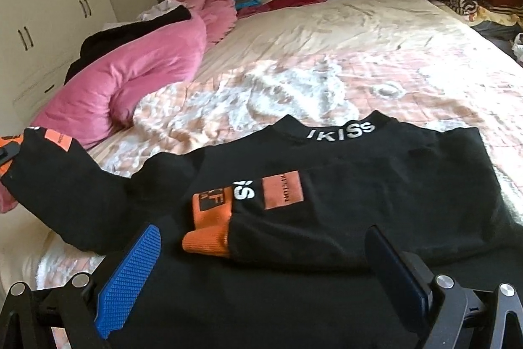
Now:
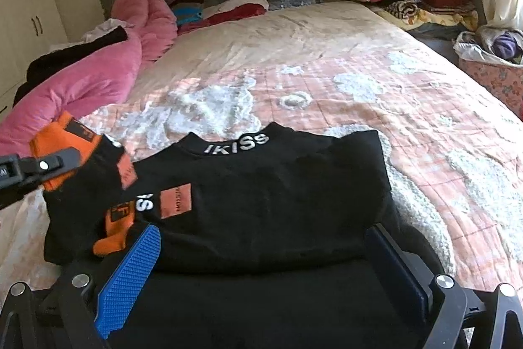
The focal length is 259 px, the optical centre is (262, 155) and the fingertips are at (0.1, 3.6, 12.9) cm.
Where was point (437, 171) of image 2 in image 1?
out of view
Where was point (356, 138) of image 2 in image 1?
[461, 135]
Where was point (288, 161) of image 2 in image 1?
[401, 153]
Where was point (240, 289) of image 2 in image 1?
[367, 289]
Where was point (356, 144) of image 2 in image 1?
[462, 140]
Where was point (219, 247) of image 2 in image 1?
[341, 243]
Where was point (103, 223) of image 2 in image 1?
[191, 212]
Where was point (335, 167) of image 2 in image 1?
[447, 162]
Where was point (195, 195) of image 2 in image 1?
[306, 184]
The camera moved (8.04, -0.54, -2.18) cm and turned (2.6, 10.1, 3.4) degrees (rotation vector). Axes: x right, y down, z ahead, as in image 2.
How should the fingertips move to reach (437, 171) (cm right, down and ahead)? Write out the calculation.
In image 1: out of view, so can't triangulate
Depth by eye ≈ 26.1 cm
Right of the camera ≈ 21.2 cm
Down from the camera ≈ 1.9 cm
Offset = (right, down, depth) − fingertips = (21.2, 1.9, 26.1) − (0.1, 3.6, 12.9) = (21.1, -1.7, 13.2) cm
Between the fingers? no
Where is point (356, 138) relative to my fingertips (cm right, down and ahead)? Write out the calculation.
In image 1: (461, 135)
Lens distortion: too large to triangulate
Depth by eye ≈ 31.0 cm
Right of the camera ≈ 11.8 cm
Down from the camera ≈ -2.1 cm
Offset = (right, down, depth) − fingertips = (11.8, -2.1, 31.0) − (0.1, 3.6, 12.9) = (11.7, -5.7, 18.1) cm
Between the fingers? no
